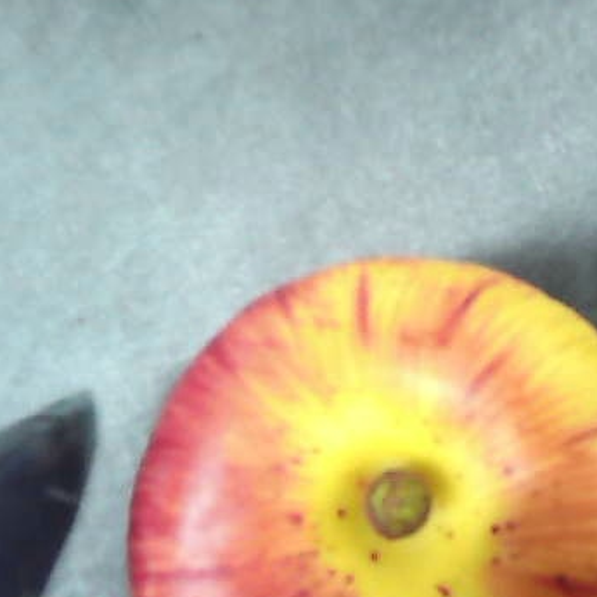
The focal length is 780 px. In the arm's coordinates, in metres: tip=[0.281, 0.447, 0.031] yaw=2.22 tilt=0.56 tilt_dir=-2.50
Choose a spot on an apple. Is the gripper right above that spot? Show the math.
Apple: pixel (414, 440)
Spot straight below the gripper: (367, 411)
Error right in the picture ≈ 0.004 m
Error up in the picture ≈ -0.003 m
Picture right, in the arm's axes = (cos(yaw), sin(yaw)) = (cos(2.22), sin(2.22)) = (-0.605, 0.797)
Picture up, in the arm's axes = (-sin(yaw), cos(yaw)) = (-0.797, -0.605)
Move = error right · picture right + error up · picture up = 0.004 · (-0.605, 0.797) + (-0.003) · (-0.797, -0.605) = (0.000, 0.005) m
Goal = tip + move = (0.281, 0.447) + (0.000, 0.005) = (0.281, 0.452) m
Length of the move = √(0.000² + 0.005²) = 0.005 m
Lined up (within 0.02 m)? 0.005 < 0.02, so yes
